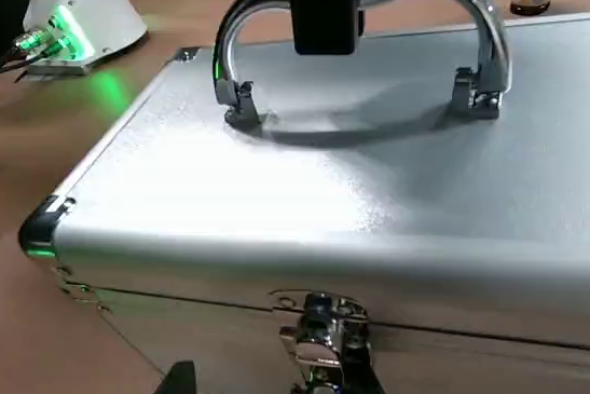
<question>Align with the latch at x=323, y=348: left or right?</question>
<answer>It's right for the latch at x=323, y=348.</answer>
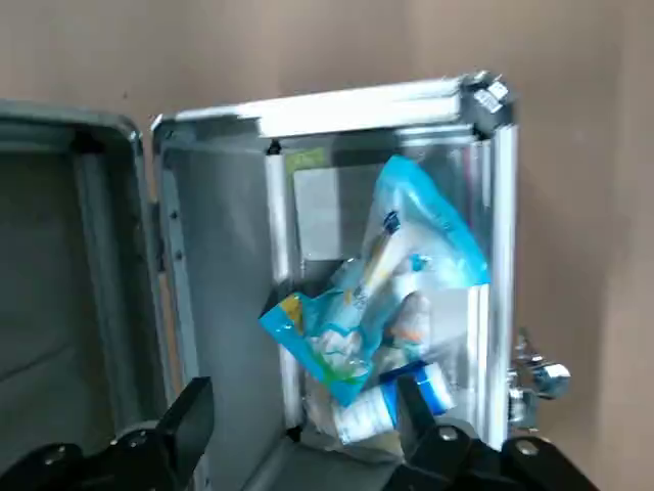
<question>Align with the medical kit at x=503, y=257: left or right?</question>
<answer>It's right for the medical kit at x=503, y=257.</answer>
